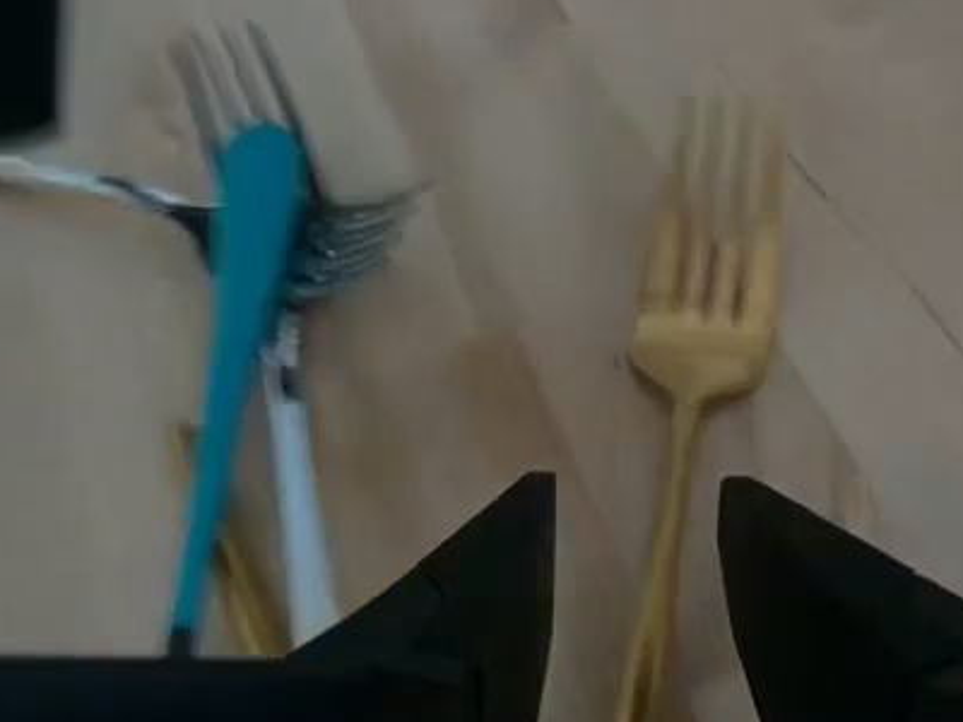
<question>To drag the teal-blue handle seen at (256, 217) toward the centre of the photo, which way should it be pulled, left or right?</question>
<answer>Right</answer>
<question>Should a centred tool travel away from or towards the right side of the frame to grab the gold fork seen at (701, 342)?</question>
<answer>Towards</answer>
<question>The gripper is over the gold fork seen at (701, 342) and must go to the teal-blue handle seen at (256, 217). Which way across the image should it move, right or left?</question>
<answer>Left</answer>
